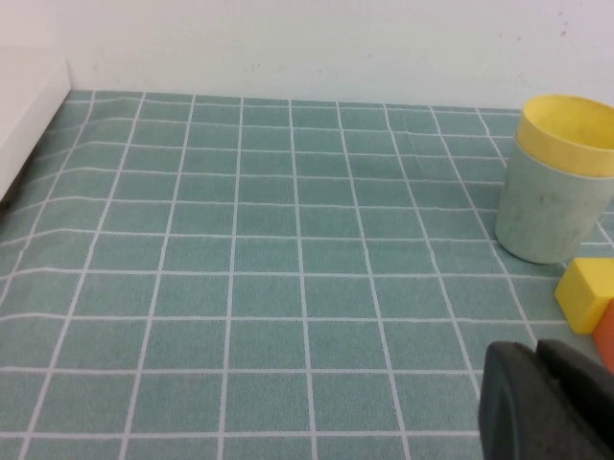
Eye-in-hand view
checking depth order, the surface at [538, 247] or the surface at [140, 422] nearer the camera?
Answer: The surface at [140, 422].
In this picture, how far from the camera is the surface at [83, 86]? Roughly is fine.
Answer: 24 inches.
Is it more than 40 inches from the camera to the surface at [338, 234]?
Answer: No.
How far does the surface at [170, 66] lie from the point of view of this shot? Roughly is fine.
Answer: 24 inches.
